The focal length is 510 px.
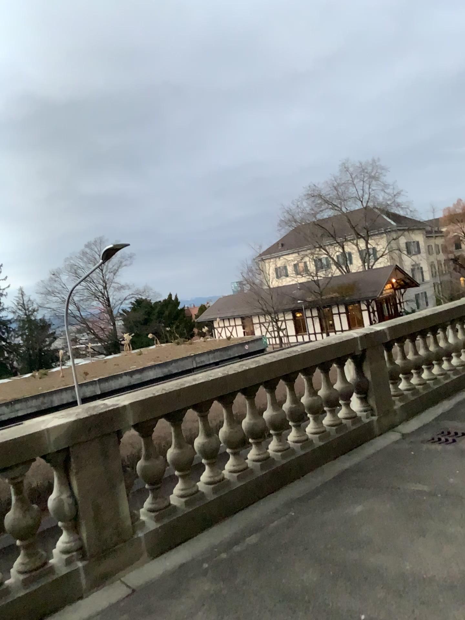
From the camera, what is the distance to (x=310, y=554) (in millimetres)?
3072

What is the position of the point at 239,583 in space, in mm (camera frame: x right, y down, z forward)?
(47, 1585, 2898)

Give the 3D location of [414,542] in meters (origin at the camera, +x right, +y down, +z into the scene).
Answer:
(1.06, 1.38, 2.96)

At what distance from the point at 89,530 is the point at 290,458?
1.87 m

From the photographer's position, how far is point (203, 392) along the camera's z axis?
12.9 ft

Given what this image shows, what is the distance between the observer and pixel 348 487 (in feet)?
13.2

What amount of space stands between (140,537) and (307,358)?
7.13ft

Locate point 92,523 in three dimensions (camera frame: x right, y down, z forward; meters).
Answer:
(-0.88, 1.38, 3.23)

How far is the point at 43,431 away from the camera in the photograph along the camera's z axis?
3.10 metres

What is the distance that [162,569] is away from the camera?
325 cm

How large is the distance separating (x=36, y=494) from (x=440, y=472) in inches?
114

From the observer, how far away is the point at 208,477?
3.99 m

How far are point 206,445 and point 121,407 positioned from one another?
894 mm

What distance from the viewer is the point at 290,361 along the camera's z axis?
4633 millimetres

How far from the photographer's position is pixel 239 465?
13.7 feet

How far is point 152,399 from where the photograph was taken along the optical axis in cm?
367
